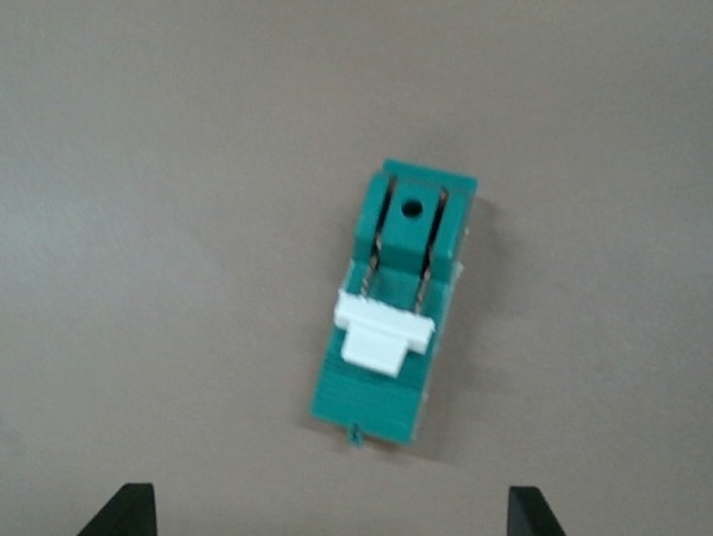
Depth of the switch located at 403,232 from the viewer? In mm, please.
Its depth is about 240 mm.
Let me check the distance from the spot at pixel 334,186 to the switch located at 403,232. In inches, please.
Straight line: 2.9 in.
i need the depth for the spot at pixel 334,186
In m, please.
Somewhere near 0.301 m.
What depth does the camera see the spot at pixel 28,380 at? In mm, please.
295 mm from the camera.
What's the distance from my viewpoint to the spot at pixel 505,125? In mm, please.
Close to 298 mm.
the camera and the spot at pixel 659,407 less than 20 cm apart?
No
